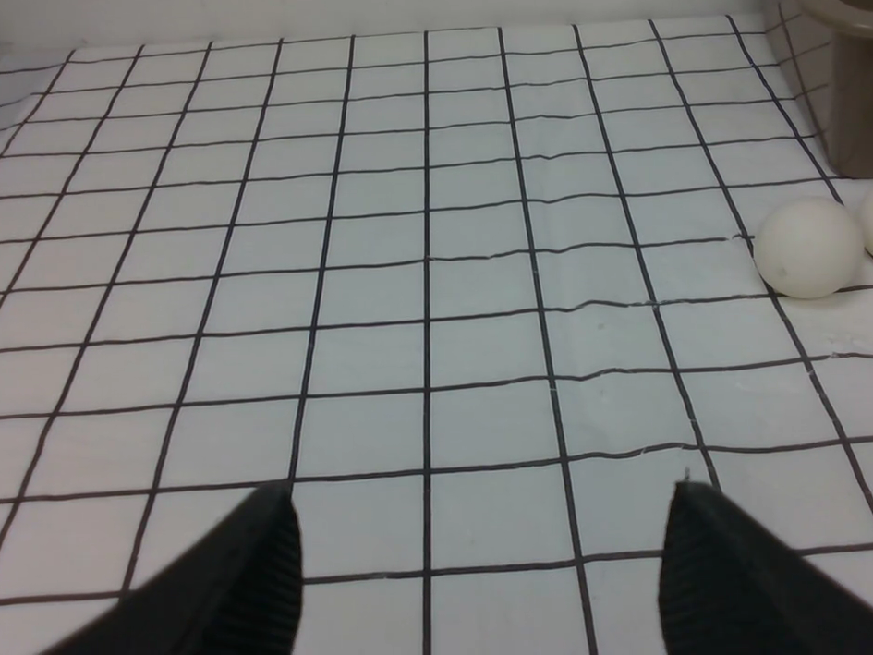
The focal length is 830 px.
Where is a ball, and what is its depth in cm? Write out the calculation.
Position in the image: (806, 237)
Edge pixels: (786, 204), (830, 293)
Span in the image = √((830 − 786)² + (293 − 204)²) = 99 px
Actual span ≈ 3.8 cm
Depth = focal length × actual span / span in the image = 830 × 3.8 / 99 = 31.9 cm
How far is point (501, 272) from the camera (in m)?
0.349
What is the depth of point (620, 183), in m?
0.393
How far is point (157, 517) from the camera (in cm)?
26.5
